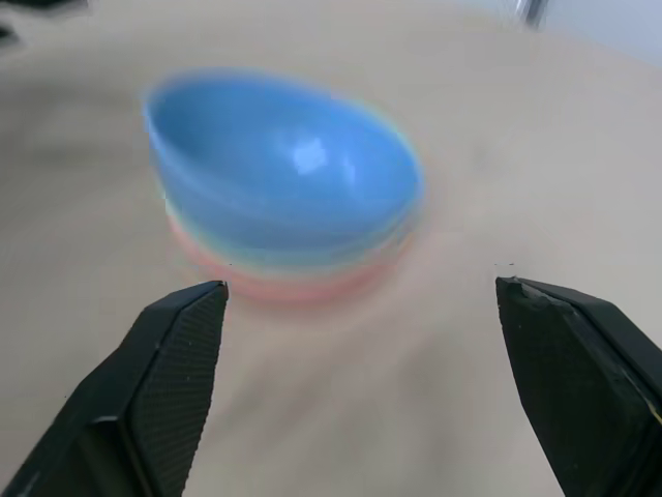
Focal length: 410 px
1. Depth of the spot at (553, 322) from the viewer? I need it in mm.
75 millimeters.
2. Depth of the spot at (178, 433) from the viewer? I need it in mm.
70 millimeters.
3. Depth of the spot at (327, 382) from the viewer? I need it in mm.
198 millimeters.
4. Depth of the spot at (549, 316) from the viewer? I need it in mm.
77 millimeters.
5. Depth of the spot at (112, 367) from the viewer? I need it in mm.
63 millimeters.
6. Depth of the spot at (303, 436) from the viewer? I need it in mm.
175 millimeters.
